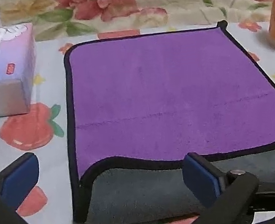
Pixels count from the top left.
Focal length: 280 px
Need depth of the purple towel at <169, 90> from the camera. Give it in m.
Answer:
0.374 m.
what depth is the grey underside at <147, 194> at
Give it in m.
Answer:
0.238 m.
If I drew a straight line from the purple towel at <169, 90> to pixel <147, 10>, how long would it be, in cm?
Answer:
30.3 cm.
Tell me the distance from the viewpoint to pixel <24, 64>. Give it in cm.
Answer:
33.4 cm.
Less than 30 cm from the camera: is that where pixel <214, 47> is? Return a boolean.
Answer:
False
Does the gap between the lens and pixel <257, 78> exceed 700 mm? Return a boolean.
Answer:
False
